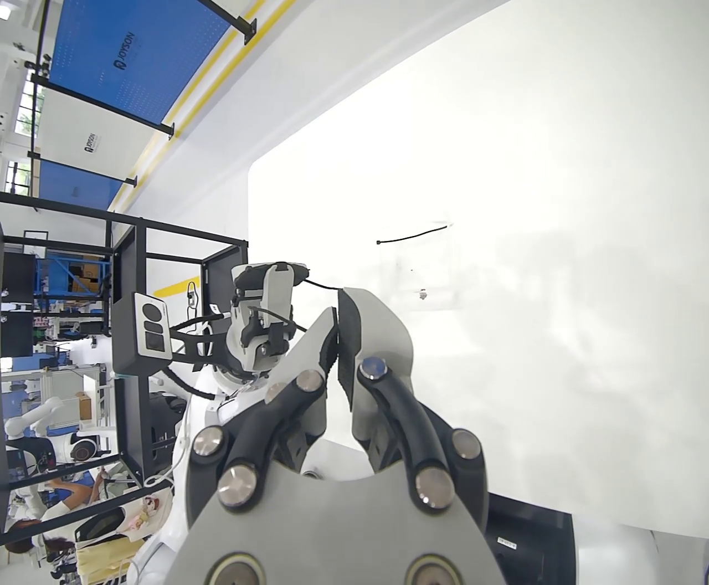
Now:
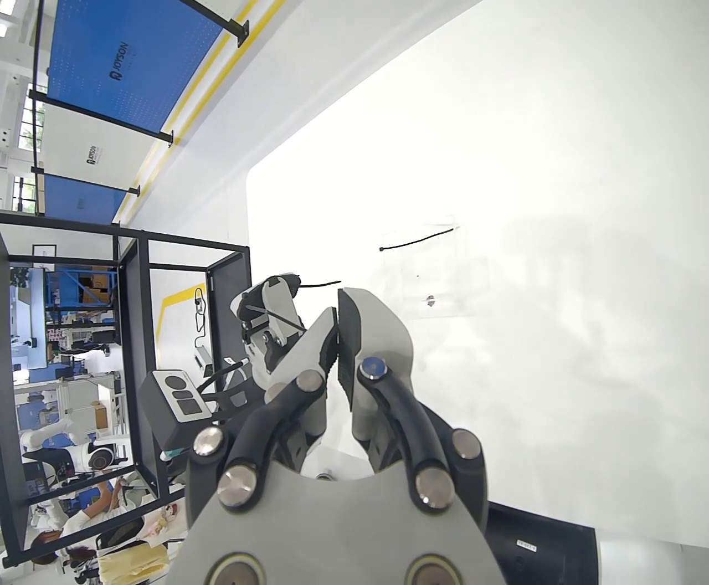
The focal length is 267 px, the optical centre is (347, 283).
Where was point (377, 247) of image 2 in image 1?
[374, 240]
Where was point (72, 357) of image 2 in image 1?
[57, 347]
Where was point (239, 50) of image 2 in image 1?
[245, 47]
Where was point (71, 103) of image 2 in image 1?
[73, 90]
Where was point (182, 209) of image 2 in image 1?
[179, 201]
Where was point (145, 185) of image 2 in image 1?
[142, 176]
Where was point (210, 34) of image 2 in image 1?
[218, 30]
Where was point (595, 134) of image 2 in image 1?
[581, 143]
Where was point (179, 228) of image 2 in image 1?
[176, 219]
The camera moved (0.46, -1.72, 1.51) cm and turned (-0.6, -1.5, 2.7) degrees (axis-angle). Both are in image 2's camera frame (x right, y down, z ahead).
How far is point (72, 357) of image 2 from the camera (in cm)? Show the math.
Match in image 1: (57, 347)
Lens distortion: too large to triangulate
Depth: about 306.6 cm
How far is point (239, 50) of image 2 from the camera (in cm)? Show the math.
Match in image 1: (245, 47)
Lens distortion: too large to triangulate
Depth: about 202.9 cm
